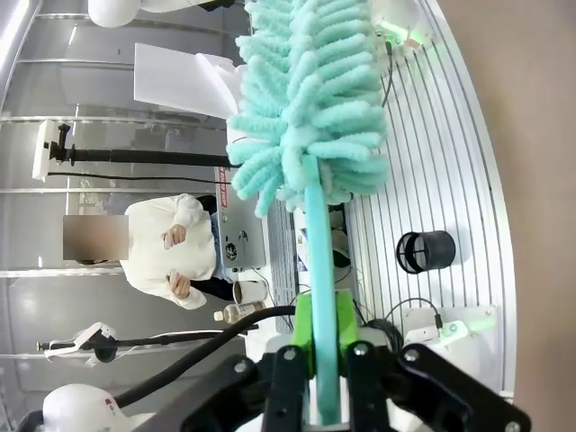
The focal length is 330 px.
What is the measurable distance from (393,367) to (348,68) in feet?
0.450

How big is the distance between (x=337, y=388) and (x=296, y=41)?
164 millimetres

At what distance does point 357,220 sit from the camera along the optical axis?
2.441ft

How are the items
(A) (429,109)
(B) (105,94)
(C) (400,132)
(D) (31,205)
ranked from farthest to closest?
(B) (105,94)
(D) (31,205)
(C) (400,132)
(A) (429,109)

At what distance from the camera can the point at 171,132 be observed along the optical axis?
2.689 meters

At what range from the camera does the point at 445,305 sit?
0.498m

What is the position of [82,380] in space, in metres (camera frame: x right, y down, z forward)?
(-1.418, 1.107, 1.847)

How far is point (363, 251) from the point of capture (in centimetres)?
71.9

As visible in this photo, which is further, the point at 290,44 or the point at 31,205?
the point at 31,205

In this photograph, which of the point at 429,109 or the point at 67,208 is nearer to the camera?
the point at 429,109

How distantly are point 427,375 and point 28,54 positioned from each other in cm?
362.2

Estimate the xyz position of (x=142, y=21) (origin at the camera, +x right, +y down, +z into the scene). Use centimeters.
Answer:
(-142.1, -208.2, 269.2)

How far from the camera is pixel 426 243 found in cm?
48.6

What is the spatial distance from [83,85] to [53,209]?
1.173m

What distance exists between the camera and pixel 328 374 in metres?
0.112

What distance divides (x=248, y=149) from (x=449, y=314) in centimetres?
47.1

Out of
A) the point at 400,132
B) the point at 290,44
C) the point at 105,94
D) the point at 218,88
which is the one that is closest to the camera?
the point at 290,44

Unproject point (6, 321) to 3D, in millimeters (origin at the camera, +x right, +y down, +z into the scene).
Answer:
(-2005, 708, 1702)

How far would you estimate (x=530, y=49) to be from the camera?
296mm

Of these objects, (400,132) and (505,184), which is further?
(400,132)

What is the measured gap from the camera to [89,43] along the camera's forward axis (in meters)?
2.443

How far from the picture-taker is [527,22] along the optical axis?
28.6cm

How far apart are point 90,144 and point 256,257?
7.266 feet
